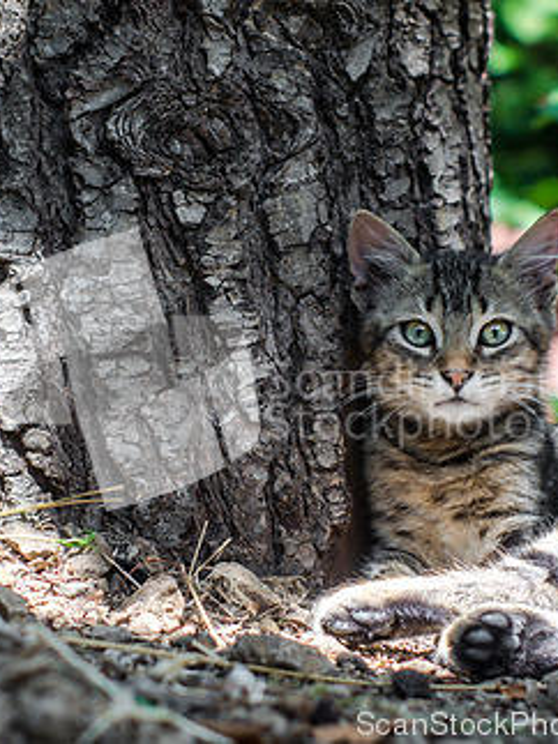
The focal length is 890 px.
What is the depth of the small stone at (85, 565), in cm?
219.1
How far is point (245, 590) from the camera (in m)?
2.26
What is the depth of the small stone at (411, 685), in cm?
184.1
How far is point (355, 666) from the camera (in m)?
2.04
